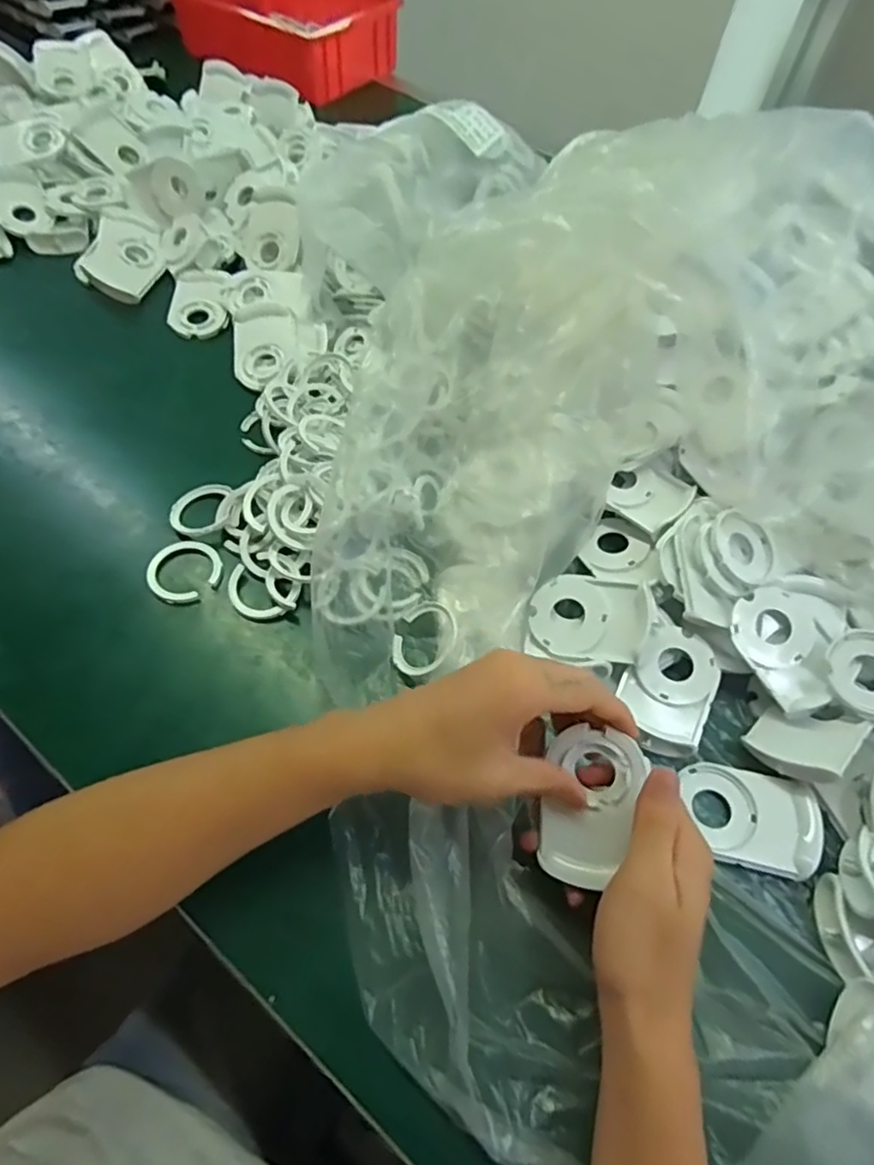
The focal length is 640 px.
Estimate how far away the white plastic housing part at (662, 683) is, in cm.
41.9
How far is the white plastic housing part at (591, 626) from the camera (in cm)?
43.0
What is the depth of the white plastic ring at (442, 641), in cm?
42.7
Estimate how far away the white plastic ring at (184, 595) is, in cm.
46.4
